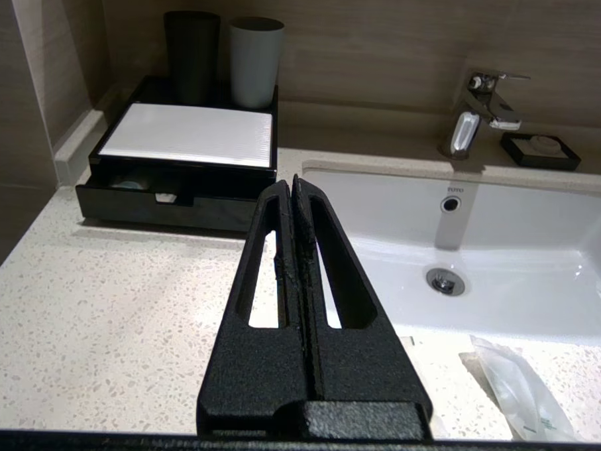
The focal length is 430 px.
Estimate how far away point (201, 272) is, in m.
0.445
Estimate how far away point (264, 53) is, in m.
0.564
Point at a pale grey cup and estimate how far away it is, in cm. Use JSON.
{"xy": [250, 85], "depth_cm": 59.4}
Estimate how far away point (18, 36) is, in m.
0.427
